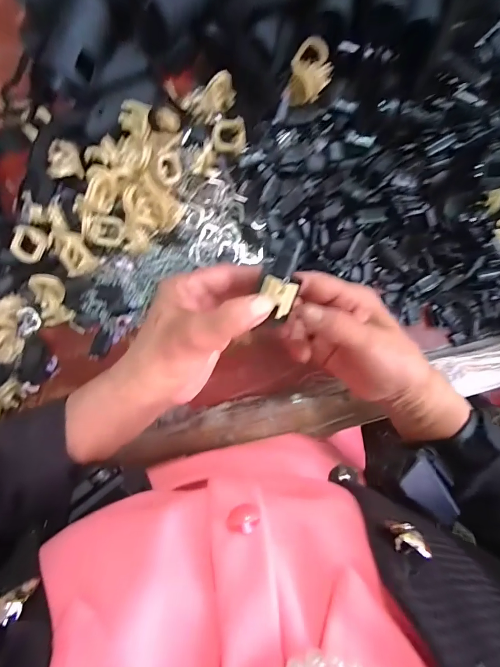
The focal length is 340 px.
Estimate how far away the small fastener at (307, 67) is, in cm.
27.2
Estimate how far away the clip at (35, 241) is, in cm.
26.4
